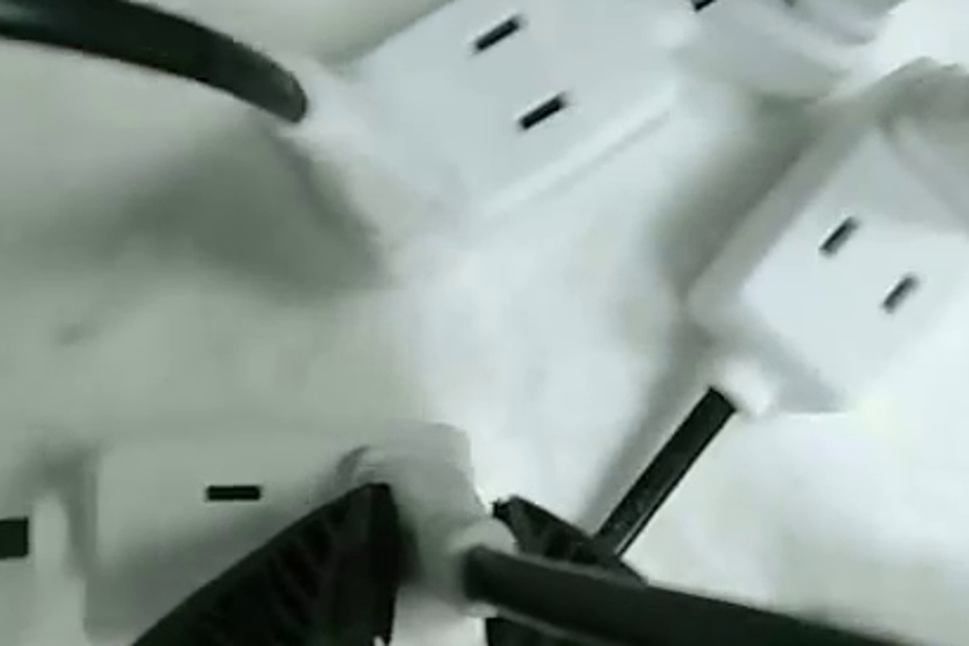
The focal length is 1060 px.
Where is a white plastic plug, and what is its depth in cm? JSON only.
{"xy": [536, 71], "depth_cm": 13.8}
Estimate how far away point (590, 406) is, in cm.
16.5
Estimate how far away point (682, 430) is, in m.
0.164
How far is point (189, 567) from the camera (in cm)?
15.0
